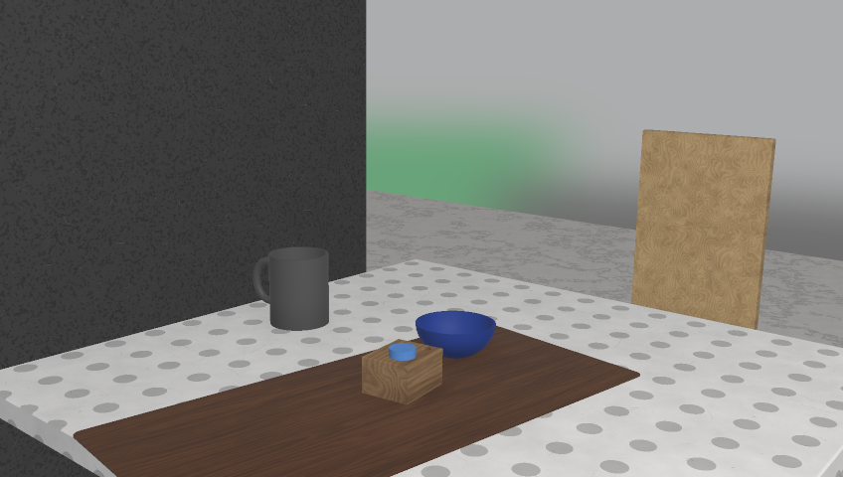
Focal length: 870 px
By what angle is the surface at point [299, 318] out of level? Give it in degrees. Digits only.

90

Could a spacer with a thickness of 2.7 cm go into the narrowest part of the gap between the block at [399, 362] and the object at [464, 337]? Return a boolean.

true

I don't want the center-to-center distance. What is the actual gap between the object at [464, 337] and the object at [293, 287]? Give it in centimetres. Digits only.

14.8

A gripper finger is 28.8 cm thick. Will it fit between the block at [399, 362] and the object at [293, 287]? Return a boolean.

false

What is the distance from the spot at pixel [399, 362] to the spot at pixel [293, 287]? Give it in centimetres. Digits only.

26.7

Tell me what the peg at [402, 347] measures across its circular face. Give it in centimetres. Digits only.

2.9

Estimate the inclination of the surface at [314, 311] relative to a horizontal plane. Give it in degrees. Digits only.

90

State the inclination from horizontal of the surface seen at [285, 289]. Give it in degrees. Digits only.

90

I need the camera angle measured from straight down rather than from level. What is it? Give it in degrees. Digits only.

78

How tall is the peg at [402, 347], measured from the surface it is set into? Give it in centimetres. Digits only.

0.9

